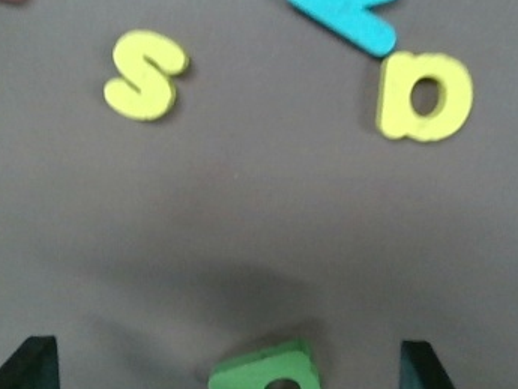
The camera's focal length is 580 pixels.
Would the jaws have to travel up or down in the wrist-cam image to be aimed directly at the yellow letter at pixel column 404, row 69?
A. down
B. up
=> B. up
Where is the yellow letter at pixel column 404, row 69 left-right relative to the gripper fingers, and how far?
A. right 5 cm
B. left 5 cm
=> A. right 5 cm
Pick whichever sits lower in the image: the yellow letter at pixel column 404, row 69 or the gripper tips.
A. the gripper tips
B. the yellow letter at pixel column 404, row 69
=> A. the gripper tips
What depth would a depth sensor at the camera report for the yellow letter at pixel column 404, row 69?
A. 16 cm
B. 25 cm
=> A. 16 cm
